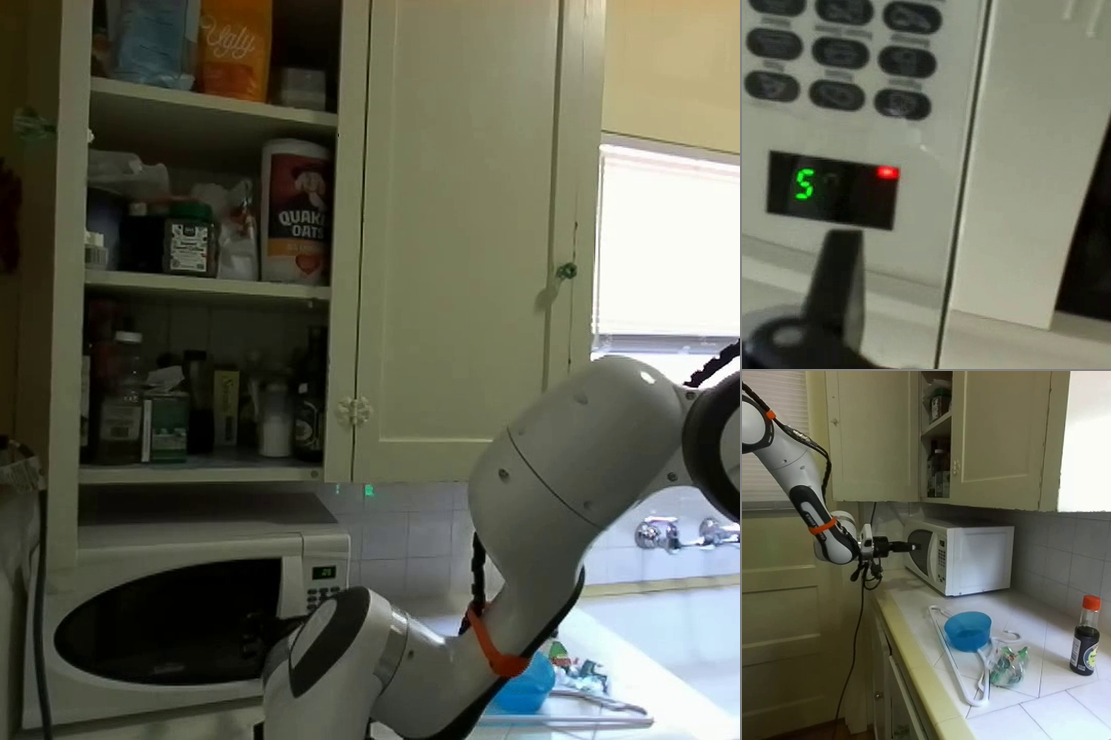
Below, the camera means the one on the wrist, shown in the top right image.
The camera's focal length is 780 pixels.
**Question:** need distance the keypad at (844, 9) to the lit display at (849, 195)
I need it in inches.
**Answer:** 1.9 in

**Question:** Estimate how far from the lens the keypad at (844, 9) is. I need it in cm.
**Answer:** 19.4 cm

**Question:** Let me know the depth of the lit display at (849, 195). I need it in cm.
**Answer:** 20.8 cm

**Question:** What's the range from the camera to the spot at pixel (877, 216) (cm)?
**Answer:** 20.9 cm

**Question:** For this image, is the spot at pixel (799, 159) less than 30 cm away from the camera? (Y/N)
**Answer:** Y

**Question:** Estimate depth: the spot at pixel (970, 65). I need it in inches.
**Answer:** 7.7 in

